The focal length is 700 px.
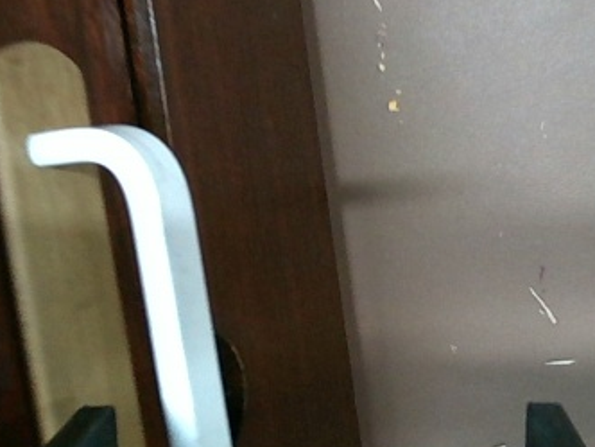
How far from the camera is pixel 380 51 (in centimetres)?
27.9

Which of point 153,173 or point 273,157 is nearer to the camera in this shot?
point 153,173

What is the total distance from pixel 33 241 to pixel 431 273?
0.173 metres

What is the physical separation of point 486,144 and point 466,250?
0.146 ft

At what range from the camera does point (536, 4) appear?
24.9 cm

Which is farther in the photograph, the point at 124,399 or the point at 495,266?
the point at 495,266

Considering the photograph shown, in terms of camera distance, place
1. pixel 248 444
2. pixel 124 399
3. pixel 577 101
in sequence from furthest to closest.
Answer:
pixel 577 101 → pixel 248 444 → pixel 124 399

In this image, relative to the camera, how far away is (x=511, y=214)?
0.889 feet

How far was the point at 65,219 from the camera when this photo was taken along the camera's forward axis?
170 millimetres

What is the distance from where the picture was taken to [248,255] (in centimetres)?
23.6

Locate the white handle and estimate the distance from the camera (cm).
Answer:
[172, 315], 15.4 cm

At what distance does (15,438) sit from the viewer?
160mm

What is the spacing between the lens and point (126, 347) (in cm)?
18.2

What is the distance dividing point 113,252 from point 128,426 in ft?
0.139

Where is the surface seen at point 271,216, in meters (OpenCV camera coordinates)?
(-0.009, -0.003, 0.253)

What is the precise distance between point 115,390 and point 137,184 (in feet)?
0.181

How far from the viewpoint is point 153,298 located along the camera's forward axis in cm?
15.6

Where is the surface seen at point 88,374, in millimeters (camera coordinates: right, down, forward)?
(-49, 35, 172)
